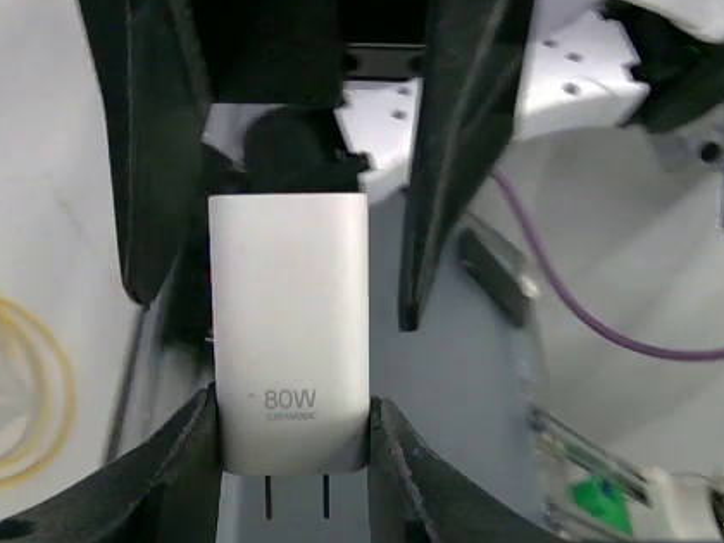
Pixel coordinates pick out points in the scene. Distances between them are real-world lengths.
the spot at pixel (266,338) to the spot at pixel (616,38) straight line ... 16 in
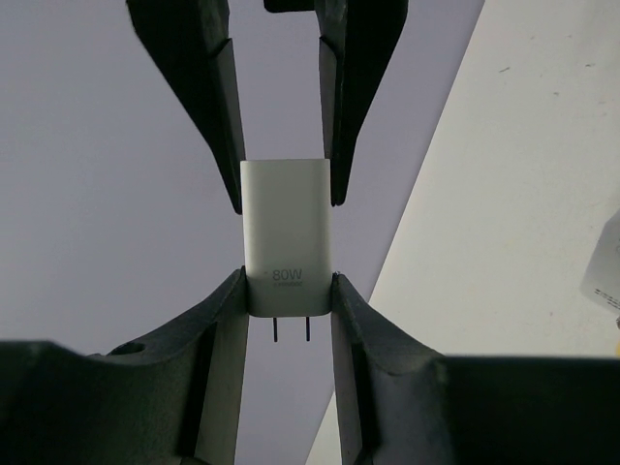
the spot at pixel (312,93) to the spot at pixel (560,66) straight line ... 14 in
